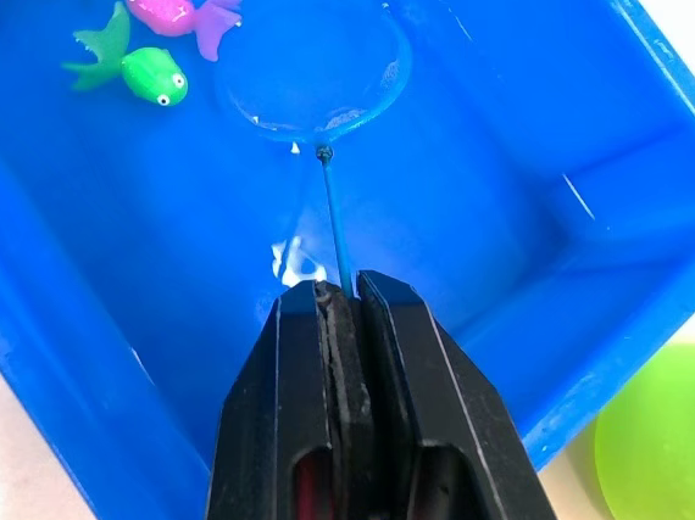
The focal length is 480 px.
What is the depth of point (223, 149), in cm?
16.7
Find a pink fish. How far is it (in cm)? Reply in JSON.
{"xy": [172, 11], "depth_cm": 16.3}
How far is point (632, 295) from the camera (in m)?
0.13
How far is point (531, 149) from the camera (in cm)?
18.6
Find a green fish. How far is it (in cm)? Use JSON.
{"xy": [135, 70], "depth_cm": 15.4}
